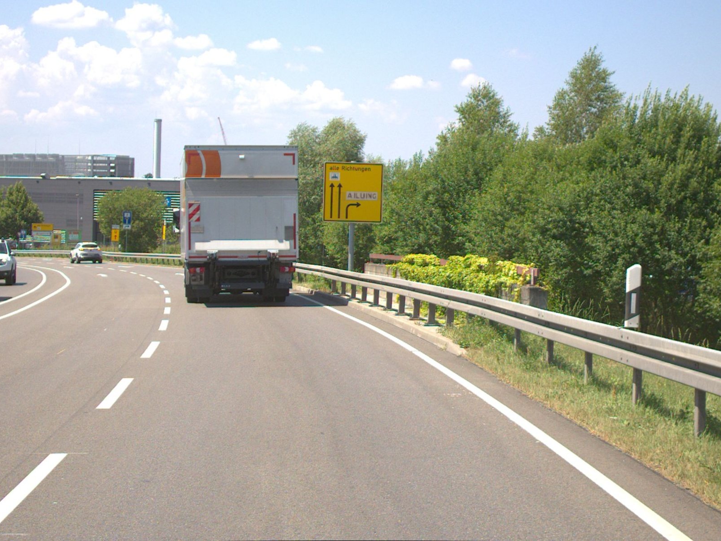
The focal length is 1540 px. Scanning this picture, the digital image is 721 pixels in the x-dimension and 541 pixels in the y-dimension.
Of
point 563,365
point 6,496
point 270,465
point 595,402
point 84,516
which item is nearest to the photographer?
point 84,516

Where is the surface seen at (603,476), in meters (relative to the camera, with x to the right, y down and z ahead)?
(1.55, 1.31, 9.88)

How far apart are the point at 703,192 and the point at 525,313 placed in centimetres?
2732

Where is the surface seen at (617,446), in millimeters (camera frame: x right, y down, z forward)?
(1875, 1278, 11310)

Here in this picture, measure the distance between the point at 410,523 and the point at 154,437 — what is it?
3.87 m

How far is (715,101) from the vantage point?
4800 cm

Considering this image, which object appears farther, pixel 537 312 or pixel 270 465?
pixel 537 312

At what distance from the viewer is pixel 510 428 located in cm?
1242

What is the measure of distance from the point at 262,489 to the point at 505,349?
10651 mm

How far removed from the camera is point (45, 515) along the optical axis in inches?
331

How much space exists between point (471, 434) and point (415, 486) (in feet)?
8.17

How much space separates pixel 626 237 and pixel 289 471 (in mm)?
37065

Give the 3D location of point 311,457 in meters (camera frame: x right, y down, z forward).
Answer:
(-0.34, 1.29, 10.68)

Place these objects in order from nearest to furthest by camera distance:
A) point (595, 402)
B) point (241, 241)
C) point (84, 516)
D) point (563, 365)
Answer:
point (84, 516) → point (595, 402) → point (563, 365) → point (241, 241)

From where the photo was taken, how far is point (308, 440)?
11.6m

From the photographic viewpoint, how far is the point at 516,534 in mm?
7995

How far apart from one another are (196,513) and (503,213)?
50872 mm

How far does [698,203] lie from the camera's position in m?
45.3

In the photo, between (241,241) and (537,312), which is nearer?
(537,312)

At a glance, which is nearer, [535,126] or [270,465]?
[270,465]

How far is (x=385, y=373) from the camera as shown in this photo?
17.2m

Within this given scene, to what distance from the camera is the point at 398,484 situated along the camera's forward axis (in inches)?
376

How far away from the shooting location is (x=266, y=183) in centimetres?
3386
